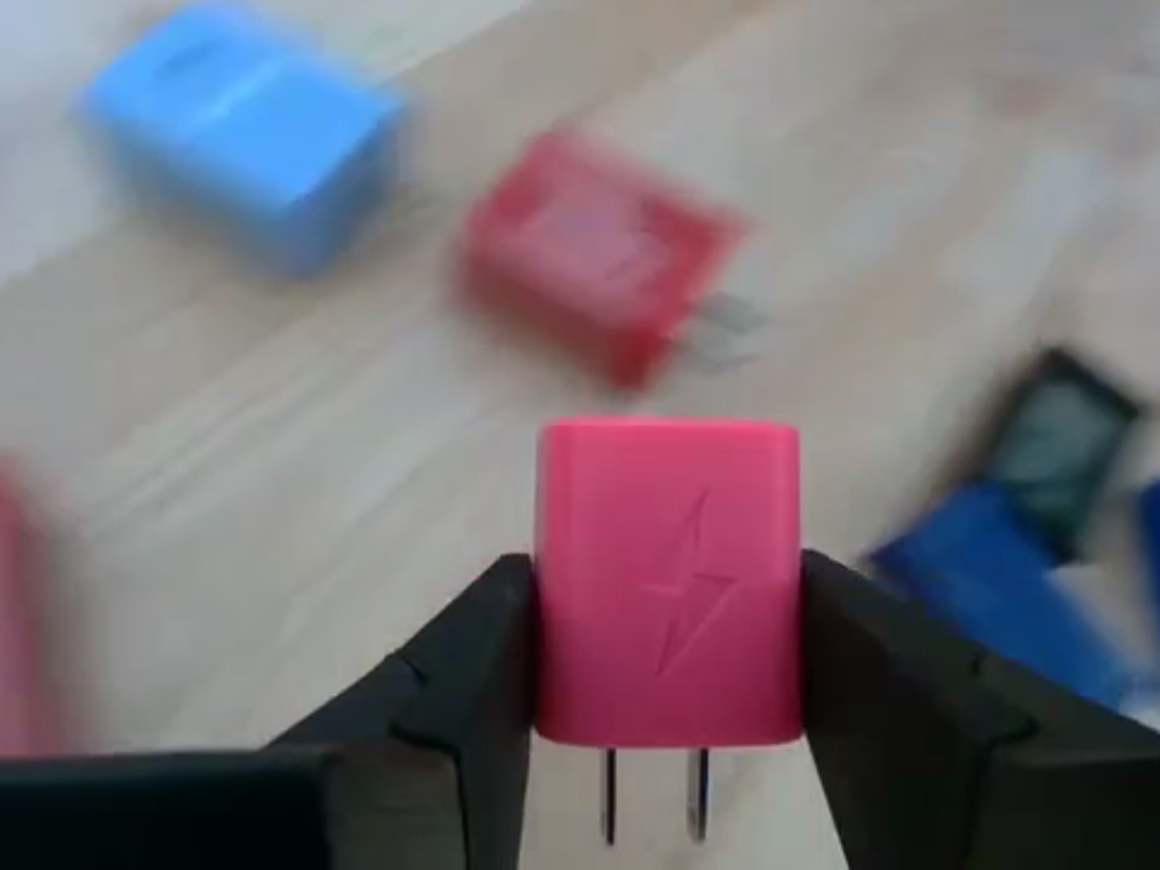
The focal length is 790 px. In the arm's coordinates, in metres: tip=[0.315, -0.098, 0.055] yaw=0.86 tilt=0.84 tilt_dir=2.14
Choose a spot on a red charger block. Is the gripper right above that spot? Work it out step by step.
Red charger block: at (668, 581)
Going straight down, the gripper lands at: (656, 579)
Gap right in the picture ≈ -0.005 m
Gap up in the picture ≈ -0.006 m
Picture right, in the arm's axes = (cos(yaw), sin(yaw)) = (cos(0.86), sin(0.86)) = (0.652, 0.758)
Picture up, in the arm's axes = (-sin(yaw), cos(yaw)) = (-0.758, 0.652)
Move = gap right × picture right + gap up × picture up = -0.005 × (0.652, 0.758) + (-0.006) × (-0.758, 0.652) = (0.001, -0.008) m
Goal = tip + move = (0.315, -0.098) + (0.001, -0.008) = (0.316, -0.106) m
Distance to move = √(0.001² + (-0.008)²) = 0.008 m
Lined up (within 0.02 m)? 0.008 < 0.02, so yes
